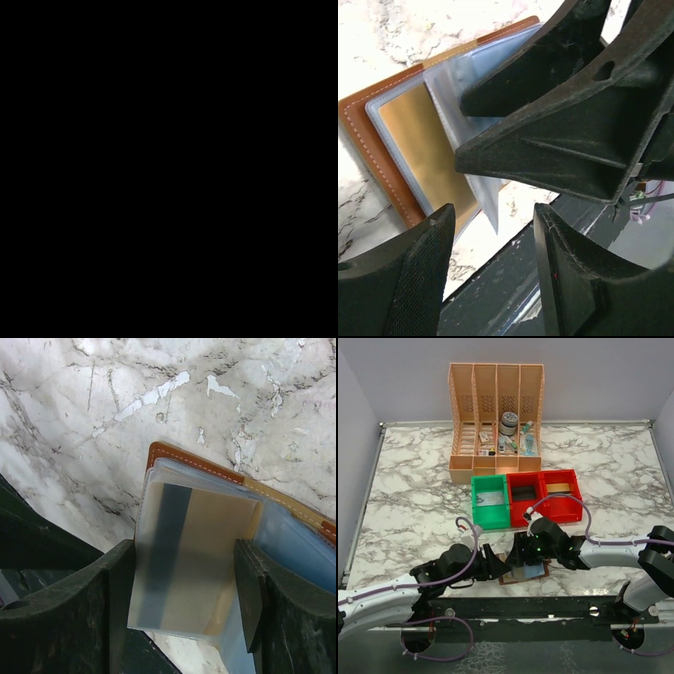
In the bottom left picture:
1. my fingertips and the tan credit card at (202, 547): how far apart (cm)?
0.8 cm
